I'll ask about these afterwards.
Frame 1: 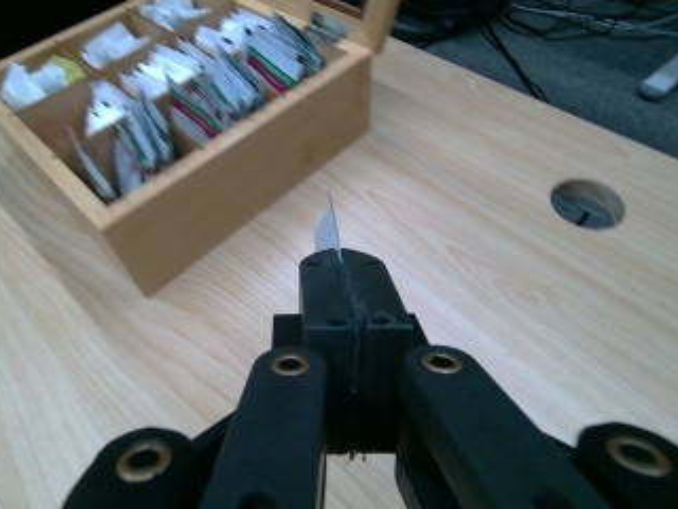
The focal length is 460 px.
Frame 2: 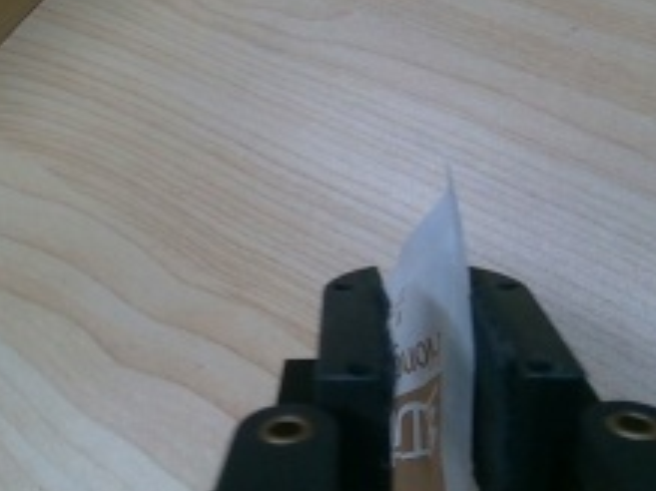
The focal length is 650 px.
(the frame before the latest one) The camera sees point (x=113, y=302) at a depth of thirty centimetres.
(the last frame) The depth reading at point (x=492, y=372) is eight centimetres.
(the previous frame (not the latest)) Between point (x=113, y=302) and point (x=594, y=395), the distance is thirty centimetres.
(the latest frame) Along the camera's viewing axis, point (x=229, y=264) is eighteen centimetres out.
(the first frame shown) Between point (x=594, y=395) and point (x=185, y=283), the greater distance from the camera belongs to point (x=185, y=283).
